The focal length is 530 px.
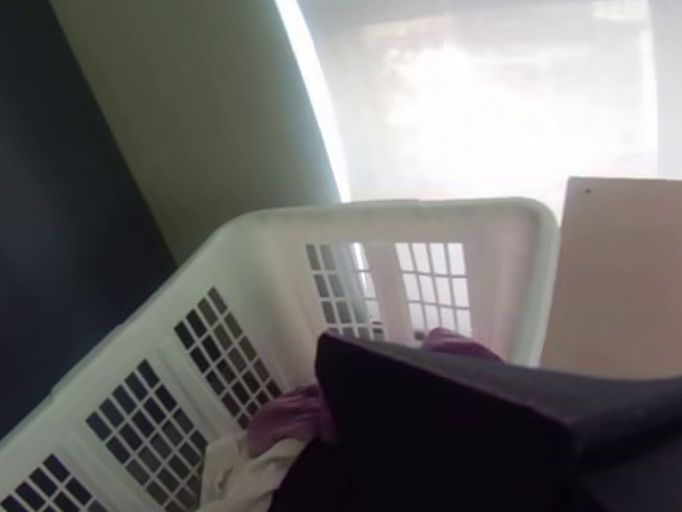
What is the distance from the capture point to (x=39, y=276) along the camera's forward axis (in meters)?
0.874

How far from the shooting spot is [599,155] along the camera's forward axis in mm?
641

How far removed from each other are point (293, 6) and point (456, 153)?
0.310m

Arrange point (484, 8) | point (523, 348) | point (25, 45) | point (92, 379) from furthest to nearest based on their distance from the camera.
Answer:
point (25, 45), point (484, 8), point (92, 379), point (523, 348)

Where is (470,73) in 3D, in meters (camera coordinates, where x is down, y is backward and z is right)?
(-0.228, -0.662, 0.183)

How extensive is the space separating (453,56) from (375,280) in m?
0.306

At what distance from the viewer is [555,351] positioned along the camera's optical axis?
1.189ft

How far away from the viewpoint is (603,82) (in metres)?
0.583

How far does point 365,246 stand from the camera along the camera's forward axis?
599mm

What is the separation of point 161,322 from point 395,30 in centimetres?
47.6

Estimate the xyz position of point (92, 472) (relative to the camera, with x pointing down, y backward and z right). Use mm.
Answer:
(233, -479, -241)

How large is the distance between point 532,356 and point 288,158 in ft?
2.028

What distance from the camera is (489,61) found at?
64.0 cm

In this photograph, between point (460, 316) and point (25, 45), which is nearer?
point (460, 316)

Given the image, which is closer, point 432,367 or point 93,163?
point 432,367

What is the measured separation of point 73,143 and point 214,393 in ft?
2.004

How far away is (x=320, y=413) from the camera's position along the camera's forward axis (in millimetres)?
575

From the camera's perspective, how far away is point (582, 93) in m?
0.607

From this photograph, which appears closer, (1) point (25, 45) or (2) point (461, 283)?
(2) point (461, 283)

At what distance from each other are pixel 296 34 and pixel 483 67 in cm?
27.7

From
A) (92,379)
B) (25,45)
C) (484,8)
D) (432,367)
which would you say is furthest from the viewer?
(25,45)

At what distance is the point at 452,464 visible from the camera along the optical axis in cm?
7.3

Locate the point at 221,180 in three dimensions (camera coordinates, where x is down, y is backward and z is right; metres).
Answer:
(-0.145, -0.992, -0.225)
